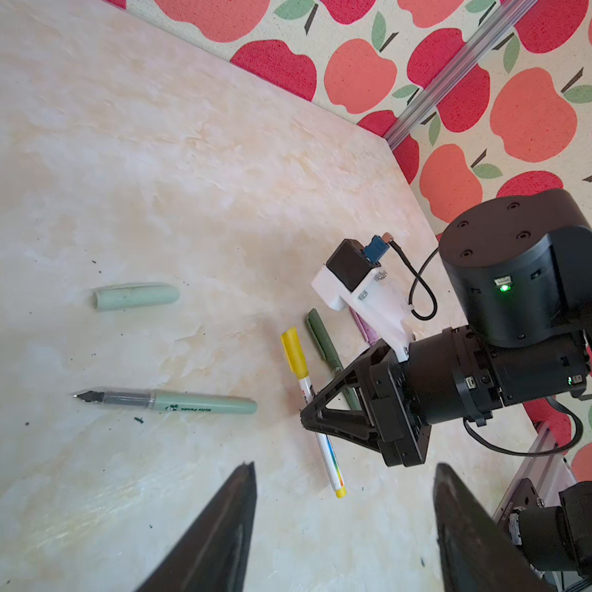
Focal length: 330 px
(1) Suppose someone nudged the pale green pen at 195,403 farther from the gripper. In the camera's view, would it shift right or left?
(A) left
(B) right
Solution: (A) left
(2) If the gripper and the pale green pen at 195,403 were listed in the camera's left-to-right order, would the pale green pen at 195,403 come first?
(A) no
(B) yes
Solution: (B) yes
